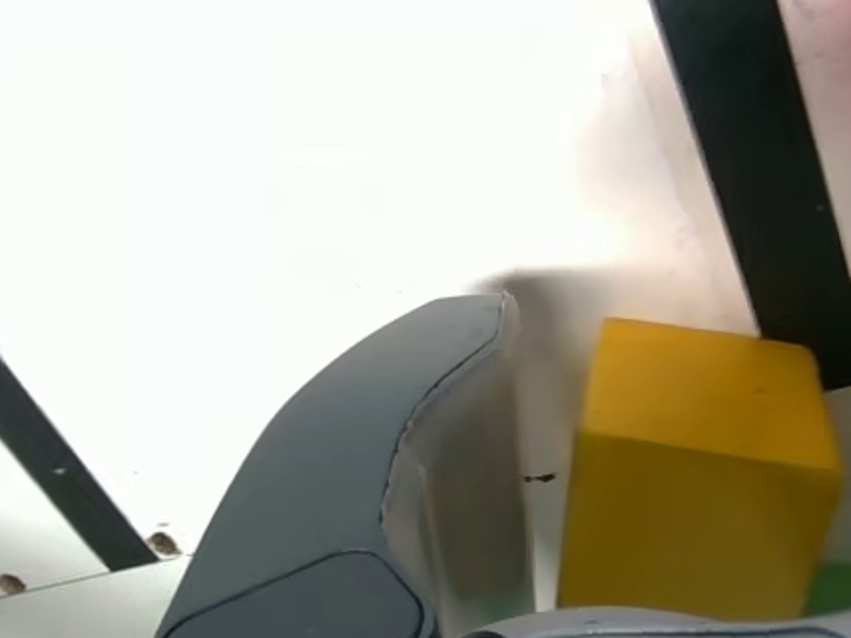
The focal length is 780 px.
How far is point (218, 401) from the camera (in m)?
0.18
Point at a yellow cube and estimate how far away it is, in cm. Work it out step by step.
Pixel: (706, 467)
Opposite edges: (575, 460), (838, 491)
Span in pixels = sqrt((838 - 575)^2 + (491 - 460)^2) = 265 px
Physical span ≈ 3.9 cm
Distance = focal length * physical span / span in pixels = 780 * 3.9 / 265 = 11.5 cm
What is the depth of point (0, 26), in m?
0.15
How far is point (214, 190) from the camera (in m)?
0.15
